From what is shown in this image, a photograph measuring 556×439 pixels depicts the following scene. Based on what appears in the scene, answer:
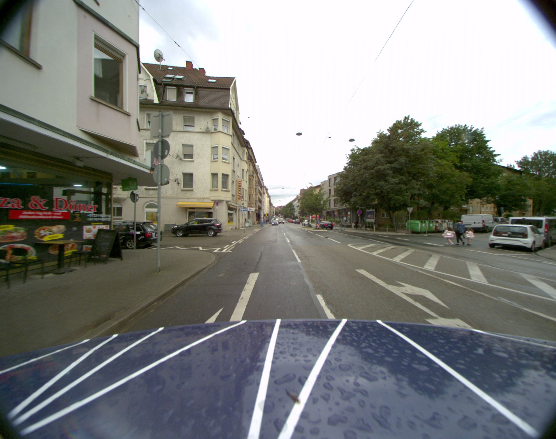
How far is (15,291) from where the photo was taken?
13.3 feet

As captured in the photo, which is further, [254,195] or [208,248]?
[254,195]

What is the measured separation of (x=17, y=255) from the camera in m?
4.34

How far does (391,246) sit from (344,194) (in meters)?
21.6

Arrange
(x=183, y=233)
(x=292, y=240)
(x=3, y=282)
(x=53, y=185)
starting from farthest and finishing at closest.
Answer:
(x=183, y=233) → (x=292, y=240) → (x=53, y=185) → (x=3, y=282)

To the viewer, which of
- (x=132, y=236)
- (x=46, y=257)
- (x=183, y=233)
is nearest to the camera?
(x=46, y=257)

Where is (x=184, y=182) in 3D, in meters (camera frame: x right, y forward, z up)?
(-10.72, 22.10, 4.47)

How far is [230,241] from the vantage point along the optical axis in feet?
48.1

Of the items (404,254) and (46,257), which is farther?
(404,254)

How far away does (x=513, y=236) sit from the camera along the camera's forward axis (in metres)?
10.9

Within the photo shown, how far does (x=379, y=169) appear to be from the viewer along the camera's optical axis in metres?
23.3

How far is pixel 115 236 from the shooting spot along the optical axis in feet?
20.0

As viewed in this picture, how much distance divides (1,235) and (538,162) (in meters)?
96.3

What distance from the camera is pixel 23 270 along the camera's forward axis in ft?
14.0

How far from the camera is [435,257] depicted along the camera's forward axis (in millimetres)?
8776

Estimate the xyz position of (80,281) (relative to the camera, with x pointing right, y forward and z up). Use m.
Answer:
(-4.87, 4.79, -1.48)

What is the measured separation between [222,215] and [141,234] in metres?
11.4

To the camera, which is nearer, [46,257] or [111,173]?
[46,257]

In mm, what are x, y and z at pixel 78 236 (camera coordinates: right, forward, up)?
(-5811, 5668, -417)

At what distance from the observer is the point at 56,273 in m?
4.82

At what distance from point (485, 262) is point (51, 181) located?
53.0 feet

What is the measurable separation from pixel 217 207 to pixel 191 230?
3866 mm

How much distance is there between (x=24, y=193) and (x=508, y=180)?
64.7 m
